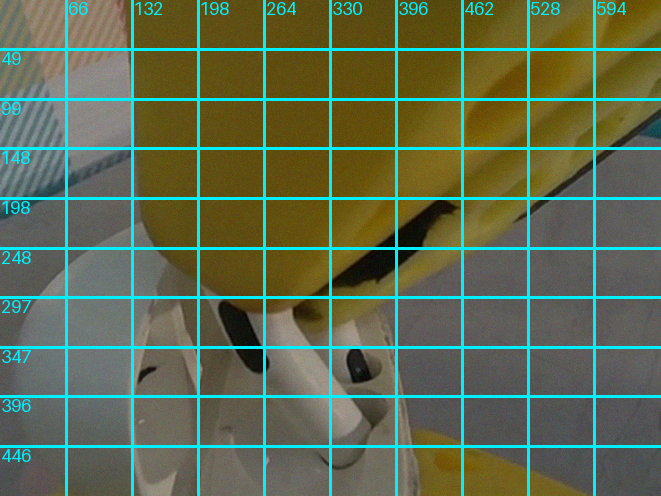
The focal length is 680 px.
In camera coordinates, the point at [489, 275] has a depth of 41.1 centimetres.
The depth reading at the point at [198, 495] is 6.3 centimetres.
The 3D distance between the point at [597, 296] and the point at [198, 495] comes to 36.4 centimetres.
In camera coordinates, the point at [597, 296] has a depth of 38.8 centimetres.
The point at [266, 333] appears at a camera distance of 6.2 centimetres.
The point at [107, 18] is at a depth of 57.9 centimetres.
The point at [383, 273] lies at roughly 6.9 centimetres from the camera.
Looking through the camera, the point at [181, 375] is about 6.9 centimetres away.
